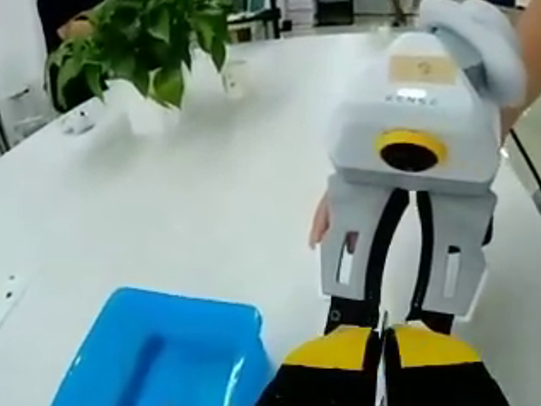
If you measured straight from the spot at pixel [347, 142] to the spot at pixel [422, 304] with a ruler, what would you get, in centimeters? Use a full sentence. As the crow flies, the spot at pixel [347, 142] to the spot at pixel [422, 304] is 8.4 cm.
If you measured straight from the spot at pixel [171, 280] to the spot at pixel [244, 21] with a ruler, what would you get, in centimeters? Use a full sentence. As the crow flies, the spot at pixel [171, 280] to the spot at pixel [244, 21] is 165.8 cm.
If you measured straight from the spot at pixel [181, 188] to the spot at pixel [287, 179] with a ruler, what would you get, in centimeters? Use a full sentence. As the crow flies, the spot at pixel [181, 188] to the spot at pixel [287, 179] is 15.0 cm.
Can you tell if the spot at pixel [347, 142] is more than 8.7 cm away from the camera? (yes/no) yes
Range to the spot at pixel [130, 69], in centimeters? Use a full sentence. The camera is separated from the spot at pixel [130, 69] by 54.7 cm.
If I'm looking through this camera, how far away is the spot at pixel [244, 21], in centimeters? Use a full sentence. The distance between the lens and the spot at pixel [244, 21] is 167.3 cm.
